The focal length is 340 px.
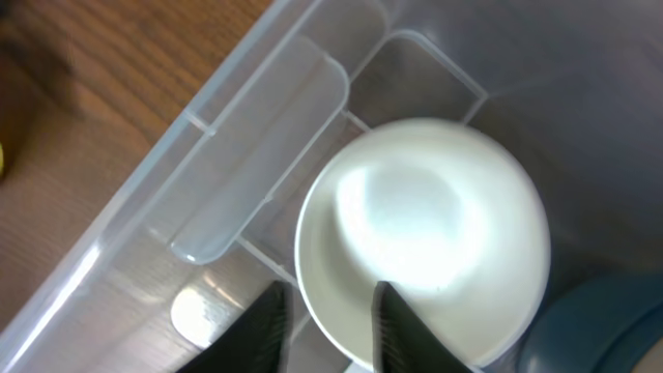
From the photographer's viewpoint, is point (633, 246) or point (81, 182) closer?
point (81, 182)

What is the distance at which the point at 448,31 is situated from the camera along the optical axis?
221mm

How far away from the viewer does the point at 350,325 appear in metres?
0.17

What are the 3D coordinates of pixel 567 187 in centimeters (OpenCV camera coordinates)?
(16.3, 0.1, 22.7)

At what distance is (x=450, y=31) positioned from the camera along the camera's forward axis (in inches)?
8.70

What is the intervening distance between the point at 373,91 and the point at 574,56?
14.2 cm

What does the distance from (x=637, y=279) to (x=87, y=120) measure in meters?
0.34

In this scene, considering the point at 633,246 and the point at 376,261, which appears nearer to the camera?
the point at 376,261

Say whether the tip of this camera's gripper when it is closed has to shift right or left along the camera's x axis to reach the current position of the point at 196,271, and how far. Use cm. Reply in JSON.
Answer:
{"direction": "left", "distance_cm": 8.5}

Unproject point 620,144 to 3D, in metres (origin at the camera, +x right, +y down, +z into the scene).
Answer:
(0.203, -0.028, 0.231)

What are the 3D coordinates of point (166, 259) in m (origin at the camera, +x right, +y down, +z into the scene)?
(-0.104, 0.048, 0.214)

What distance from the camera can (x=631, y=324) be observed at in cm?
15.5

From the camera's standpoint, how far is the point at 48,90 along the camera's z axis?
207mm

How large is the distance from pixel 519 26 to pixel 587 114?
77 millimetres

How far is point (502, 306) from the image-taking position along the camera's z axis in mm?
168

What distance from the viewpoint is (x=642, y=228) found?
0.23 meters

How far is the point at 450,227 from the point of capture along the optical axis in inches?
7.94

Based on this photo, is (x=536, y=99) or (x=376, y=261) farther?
(x=536, y=99)

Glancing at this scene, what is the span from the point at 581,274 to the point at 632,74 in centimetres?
14.3

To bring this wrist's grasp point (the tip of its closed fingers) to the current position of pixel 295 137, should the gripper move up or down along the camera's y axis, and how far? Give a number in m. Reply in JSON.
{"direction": "up", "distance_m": 0.052}

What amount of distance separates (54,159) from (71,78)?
0.05 m

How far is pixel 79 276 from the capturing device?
21.2 cm

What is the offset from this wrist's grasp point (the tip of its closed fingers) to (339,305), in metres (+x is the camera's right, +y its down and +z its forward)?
(0.006, 0.029, 0.083)

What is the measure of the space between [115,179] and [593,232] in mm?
322

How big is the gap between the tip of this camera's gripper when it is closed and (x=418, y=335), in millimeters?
36
